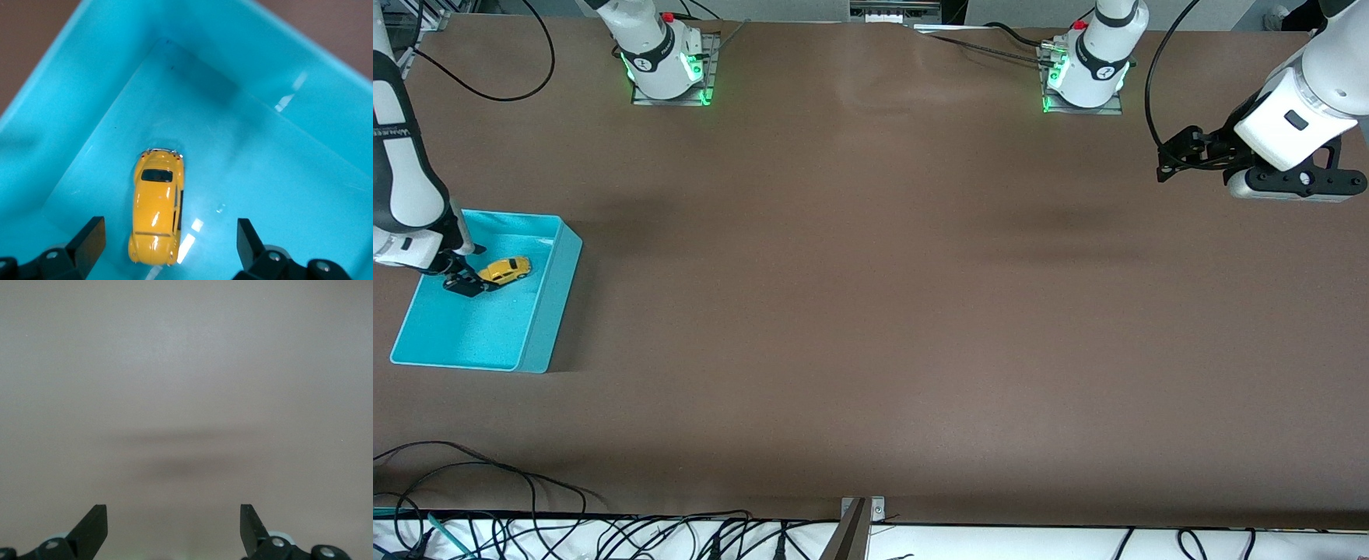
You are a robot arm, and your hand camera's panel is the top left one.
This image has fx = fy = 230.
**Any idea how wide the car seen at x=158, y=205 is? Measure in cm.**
I'd say 4.4 centimeters.

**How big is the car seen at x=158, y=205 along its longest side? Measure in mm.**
My estimate is 104 millimeters.

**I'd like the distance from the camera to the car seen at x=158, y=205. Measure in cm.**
Approximately 19.1 centimeters.

